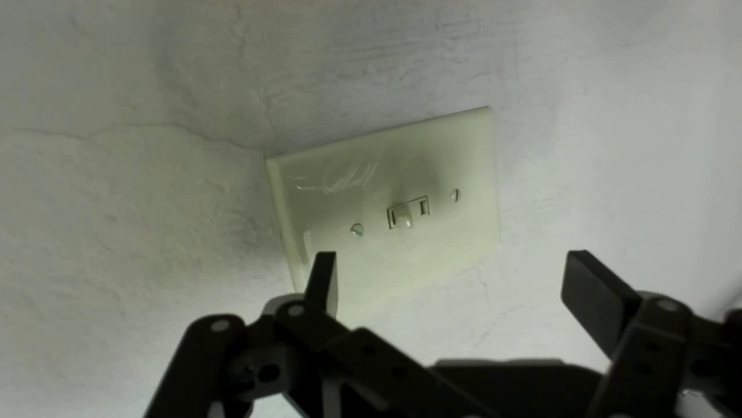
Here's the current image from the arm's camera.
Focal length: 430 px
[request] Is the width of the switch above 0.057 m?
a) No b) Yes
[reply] b
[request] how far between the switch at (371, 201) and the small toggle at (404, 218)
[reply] 0.022 m
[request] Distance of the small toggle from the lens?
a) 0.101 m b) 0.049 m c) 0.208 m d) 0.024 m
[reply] c
